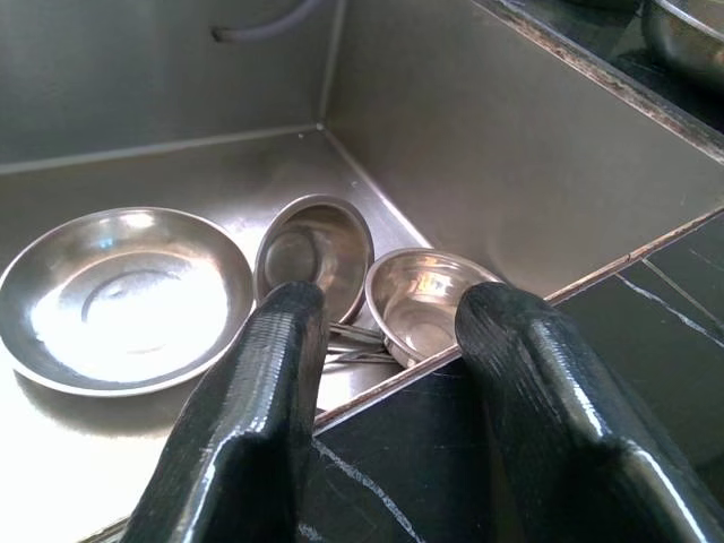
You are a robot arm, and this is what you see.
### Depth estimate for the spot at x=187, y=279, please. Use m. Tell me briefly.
From where the picture was taken, the spot at x=187, y=279 is about 0.395 m away.

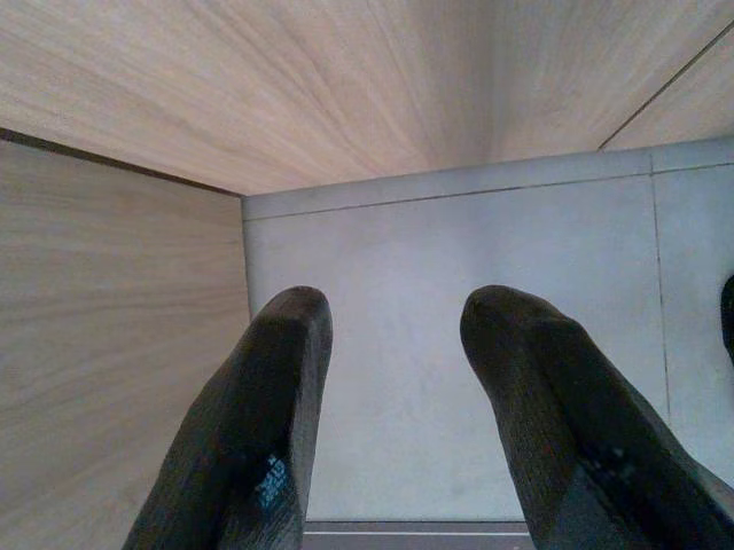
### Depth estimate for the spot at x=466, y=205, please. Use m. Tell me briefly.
From where the picture was taken, the spot at x=466, y=205 is about 0.668 m away.

